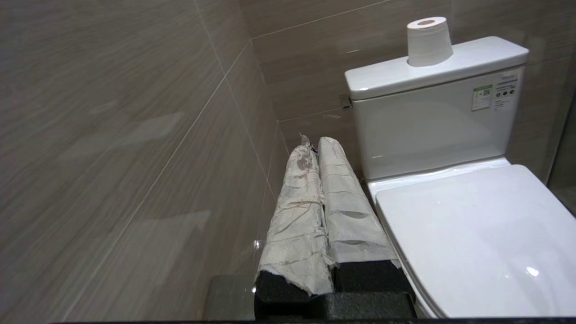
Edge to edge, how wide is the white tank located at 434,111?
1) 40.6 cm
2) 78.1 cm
1
